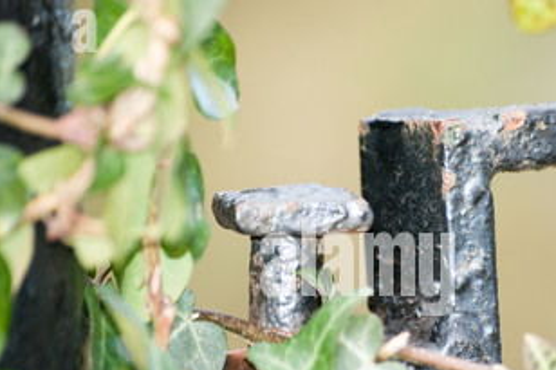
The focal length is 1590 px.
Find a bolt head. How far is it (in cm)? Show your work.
Position in the image: (293, 210)
Edge pixels: (212, 208), (370, 212)
Size in the image = sqrt((370 - 212)^2 + (212 - 208)^2) = 158 px
Physical size: about 3.3 cm
Distance from the camera = focal length * physical size / size in the image = 1590 * 3.3 / 158 = 33.2 cm
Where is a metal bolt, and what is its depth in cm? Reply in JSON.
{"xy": [287, 248], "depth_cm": 33.6}
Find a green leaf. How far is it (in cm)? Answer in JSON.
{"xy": [311, 365], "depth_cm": 31.4}
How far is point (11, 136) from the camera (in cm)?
28.6
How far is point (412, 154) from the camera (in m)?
0.35
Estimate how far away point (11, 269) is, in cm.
26.8
